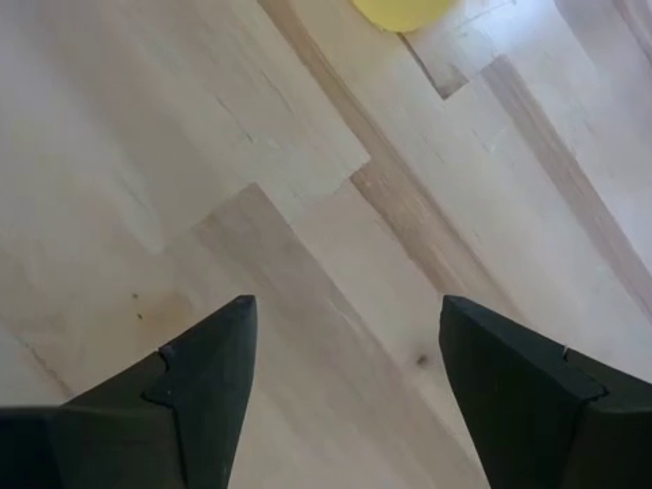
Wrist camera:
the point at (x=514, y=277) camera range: 19 cm
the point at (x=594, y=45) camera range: 22 cm
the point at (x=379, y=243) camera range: 17 cm
